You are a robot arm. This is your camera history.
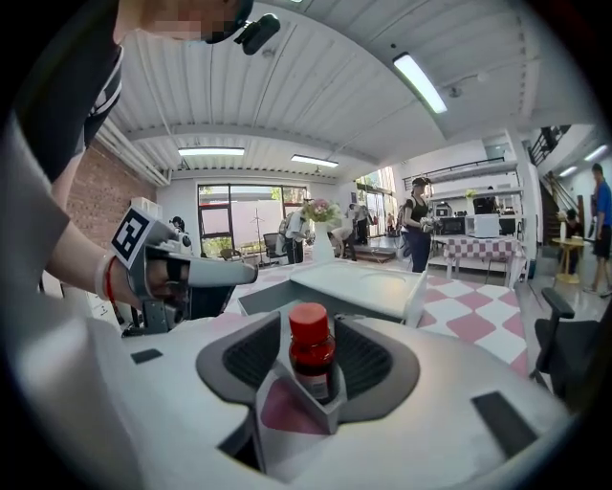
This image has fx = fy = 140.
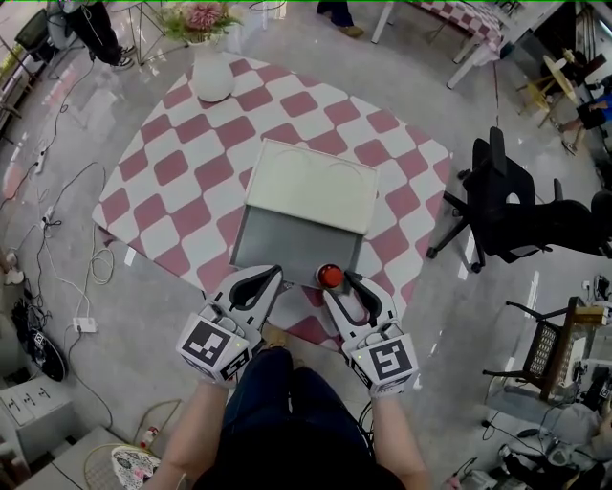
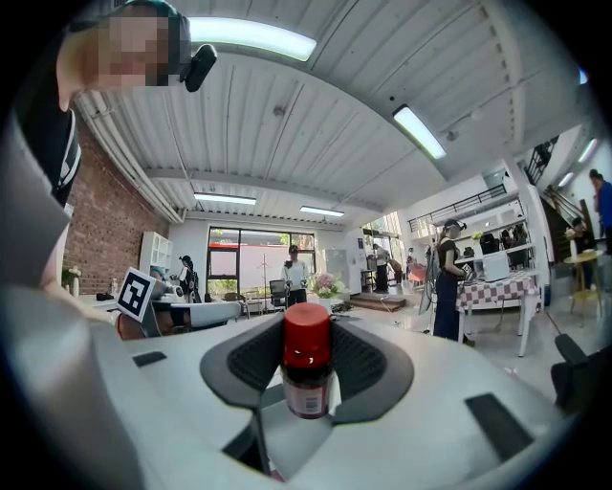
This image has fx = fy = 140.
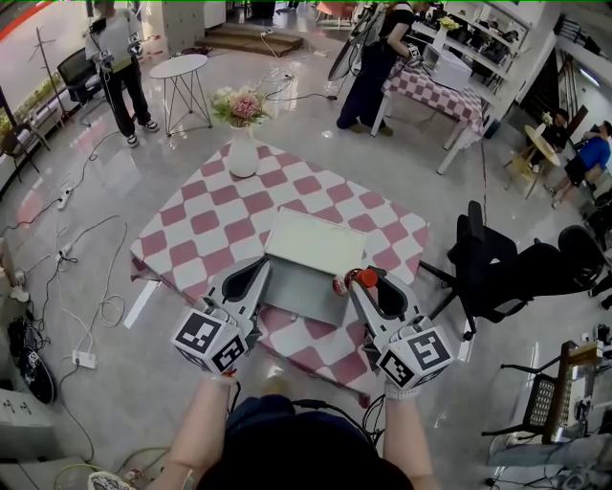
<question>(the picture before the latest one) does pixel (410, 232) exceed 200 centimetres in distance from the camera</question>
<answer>Yes</answer>
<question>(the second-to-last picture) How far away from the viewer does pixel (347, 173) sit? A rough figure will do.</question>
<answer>Approx. 262 centimetres</answer>
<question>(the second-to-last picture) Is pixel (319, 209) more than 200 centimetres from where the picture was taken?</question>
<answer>Yes</answer>
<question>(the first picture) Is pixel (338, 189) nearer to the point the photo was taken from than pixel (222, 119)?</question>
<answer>No</answer>
